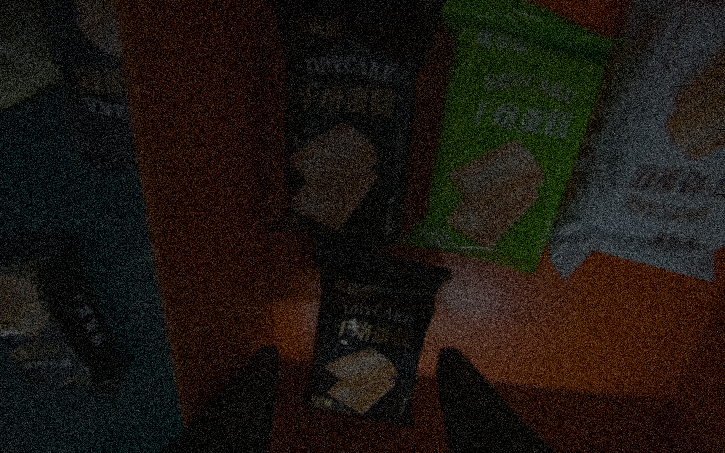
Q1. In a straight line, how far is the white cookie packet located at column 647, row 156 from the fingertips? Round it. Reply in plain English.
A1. Distance is 0.11 metres.

